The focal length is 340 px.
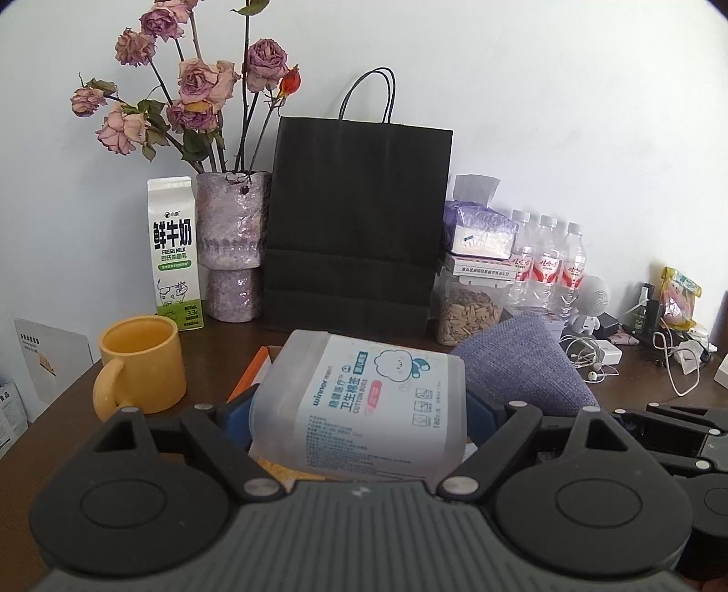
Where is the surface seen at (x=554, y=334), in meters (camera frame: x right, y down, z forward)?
(0.322, 0.051, 0.503)

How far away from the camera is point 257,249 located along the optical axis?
0.497m

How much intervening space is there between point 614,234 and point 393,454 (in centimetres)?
72.6

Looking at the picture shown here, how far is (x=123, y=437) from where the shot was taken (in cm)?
7.3

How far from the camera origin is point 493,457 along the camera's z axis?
6.8cm

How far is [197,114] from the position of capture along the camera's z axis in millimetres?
340

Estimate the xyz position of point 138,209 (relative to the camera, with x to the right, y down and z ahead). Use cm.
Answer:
(-45.6, -19.1, 56.5)

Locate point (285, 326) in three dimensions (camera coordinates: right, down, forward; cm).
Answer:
(-12.0, 3.6, 52.7)

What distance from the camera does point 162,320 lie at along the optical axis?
342mm

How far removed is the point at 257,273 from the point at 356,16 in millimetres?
491

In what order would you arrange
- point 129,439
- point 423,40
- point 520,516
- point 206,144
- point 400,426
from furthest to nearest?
point 423,40
point 206,144
point 400,426
point 129,439
point 520,516

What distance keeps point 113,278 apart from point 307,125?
0.554 m

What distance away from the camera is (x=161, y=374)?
0.297 metres

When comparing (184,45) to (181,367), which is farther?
(184,45)

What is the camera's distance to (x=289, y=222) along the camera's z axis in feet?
1.561

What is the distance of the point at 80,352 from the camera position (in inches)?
27.07

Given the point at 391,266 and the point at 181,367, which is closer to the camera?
the point at 181,367

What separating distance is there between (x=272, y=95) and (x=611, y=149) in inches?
25.39

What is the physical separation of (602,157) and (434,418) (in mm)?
697

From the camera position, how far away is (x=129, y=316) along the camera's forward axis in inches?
25.38

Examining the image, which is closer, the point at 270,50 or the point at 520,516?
the point at 520,516

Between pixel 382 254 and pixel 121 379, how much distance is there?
1.220 feet

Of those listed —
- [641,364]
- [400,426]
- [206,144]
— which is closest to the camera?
[400,426]
